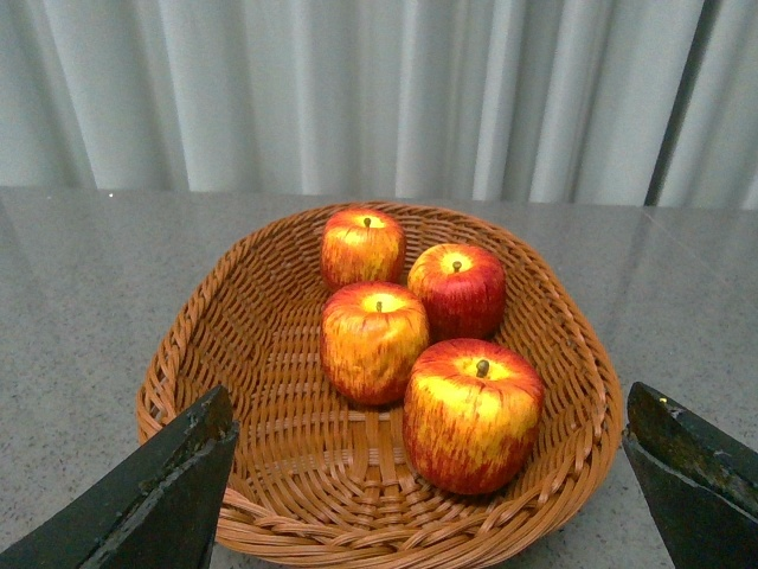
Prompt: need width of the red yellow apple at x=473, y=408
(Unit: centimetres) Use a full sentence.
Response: Measured across, the red yellow apple at x=473, y=408 comes to 6.1 cm.

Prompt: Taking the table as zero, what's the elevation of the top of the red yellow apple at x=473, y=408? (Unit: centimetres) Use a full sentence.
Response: The top of the red yellow apple at x=473, y=408 is 8.2 cm above the table.

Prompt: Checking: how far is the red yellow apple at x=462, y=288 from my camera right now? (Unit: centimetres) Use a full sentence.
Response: The estimated depth of the red yellow apple at x=462, y=288 from the camera is 30.6 cm.

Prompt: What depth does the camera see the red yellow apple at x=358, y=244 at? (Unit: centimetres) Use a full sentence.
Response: Seen from the camera, the red yellow apple at x=358, y=244 lies at a depth of 34.9 cm.

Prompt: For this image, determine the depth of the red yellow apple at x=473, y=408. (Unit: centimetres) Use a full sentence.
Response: The red yellow apple at x=473, y=408 sits 20.2 cm from the camera.

